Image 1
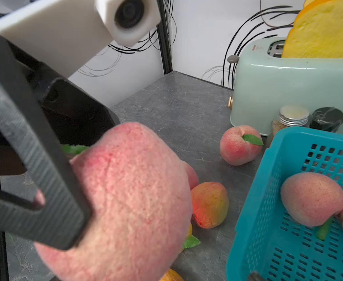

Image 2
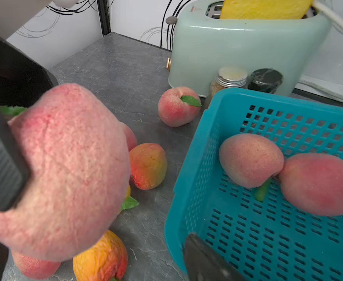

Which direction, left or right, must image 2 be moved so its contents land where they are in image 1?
Right

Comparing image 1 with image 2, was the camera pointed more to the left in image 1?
Yes

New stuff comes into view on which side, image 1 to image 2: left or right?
Right

